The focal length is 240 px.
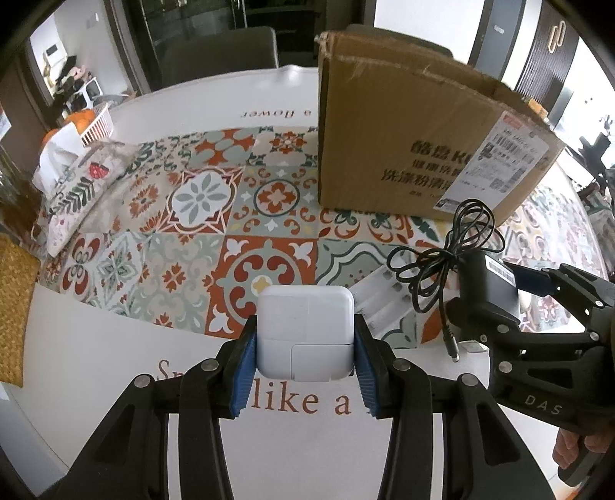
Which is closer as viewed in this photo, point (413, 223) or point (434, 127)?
point (434, 127)

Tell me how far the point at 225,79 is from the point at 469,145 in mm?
556

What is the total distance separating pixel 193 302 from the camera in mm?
200

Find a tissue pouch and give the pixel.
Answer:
[73, 180]

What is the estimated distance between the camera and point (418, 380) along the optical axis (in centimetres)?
6.7

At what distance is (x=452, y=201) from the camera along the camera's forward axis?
0.20 metres

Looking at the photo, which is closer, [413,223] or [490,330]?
[490,330]

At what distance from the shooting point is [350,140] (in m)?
0.16

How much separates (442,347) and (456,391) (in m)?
0.14

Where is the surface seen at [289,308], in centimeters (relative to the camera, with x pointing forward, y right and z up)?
(10.2, -0.7, -2.1)

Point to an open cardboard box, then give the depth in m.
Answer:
(415,142), 0.147 m

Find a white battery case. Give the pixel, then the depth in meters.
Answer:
[381, 304], 0.187 meters

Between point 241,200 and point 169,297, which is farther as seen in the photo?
point 241,200

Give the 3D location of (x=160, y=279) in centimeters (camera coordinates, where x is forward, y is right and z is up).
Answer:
(21.0, -14.8, -1.9)

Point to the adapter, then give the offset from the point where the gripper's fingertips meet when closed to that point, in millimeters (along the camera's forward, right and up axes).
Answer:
(490, 284), offset (-15, 118, 20)

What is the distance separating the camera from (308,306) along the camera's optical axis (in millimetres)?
102

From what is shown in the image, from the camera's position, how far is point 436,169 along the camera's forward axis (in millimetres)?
165

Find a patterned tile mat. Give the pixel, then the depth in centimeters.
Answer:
(200,230), 23.3 centimeters

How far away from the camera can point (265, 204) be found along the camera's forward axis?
0.24 metres

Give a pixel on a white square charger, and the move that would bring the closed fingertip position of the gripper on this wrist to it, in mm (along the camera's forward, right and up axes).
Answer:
(305,335), offset (-32, 0, 3)

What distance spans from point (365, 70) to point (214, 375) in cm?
17.1

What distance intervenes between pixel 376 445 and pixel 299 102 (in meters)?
0.48

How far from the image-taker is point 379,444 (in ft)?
0.48
